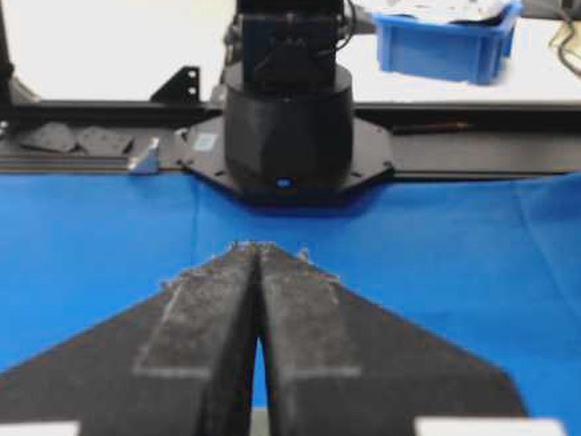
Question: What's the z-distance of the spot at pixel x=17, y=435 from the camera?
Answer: 7.8 cm

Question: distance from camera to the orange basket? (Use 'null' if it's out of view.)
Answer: null

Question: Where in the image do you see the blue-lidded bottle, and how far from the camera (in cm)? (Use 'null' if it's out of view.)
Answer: null

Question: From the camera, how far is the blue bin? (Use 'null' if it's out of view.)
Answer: 106.9 cm

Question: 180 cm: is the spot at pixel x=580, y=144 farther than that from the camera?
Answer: no

